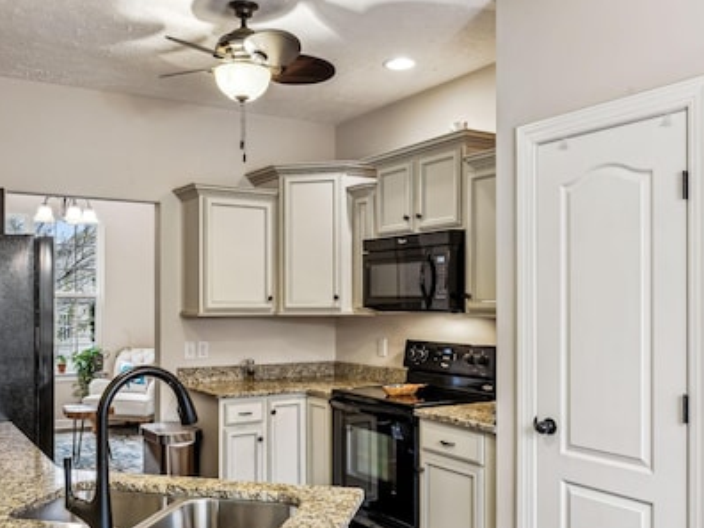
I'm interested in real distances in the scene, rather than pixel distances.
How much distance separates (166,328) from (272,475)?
1.15 meters

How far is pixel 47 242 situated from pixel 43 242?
17 millimetres

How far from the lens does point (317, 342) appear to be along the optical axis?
16.3 ft

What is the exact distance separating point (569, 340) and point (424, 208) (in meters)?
1.40

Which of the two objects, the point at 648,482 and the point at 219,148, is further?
the point at 219,148

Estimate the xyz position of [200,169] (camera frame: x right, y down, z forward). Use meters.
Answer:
(-1.00, -0.61, 4.55)

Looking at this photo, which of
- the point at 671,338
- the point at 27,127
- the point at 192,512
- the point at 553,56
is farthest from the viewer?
the point at 27,127

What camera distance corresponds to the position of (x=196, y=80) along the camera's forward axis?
160 inches

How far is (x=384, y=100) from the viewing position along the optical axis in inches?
180

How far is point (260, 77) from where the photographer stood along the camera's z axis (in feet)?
9.32

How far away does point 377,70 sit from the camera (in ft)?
13.0

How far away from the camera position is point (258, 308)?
4.35 metres

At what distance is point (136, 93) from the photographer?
4.27 meters

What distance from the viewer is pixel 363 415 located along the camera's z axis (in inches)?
146

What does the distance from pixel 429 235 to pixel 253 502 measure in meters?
2.15

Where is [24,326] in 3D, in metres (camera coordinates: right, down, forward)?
(-1.51, 0.28, 3.09)

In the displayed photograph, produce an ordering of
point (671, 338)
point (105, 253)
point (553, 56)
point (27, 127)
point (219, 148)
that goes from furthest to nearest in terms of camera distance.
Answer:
point (105, 253), point (219, 148), point (27, 127), point (553, 56), point (671, 338)

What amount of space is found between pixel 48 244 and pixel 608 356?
2.47 metres

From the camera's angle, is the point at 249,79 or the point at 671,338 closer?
the point at 671,338

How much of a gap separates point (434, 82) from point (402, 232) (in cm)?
94

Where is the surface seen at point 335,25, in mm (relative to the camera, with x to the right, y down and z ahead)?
(-84, -1099, 3313)

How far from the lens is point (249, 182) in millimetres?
4743

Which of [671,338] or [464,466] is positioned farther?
[464,466]
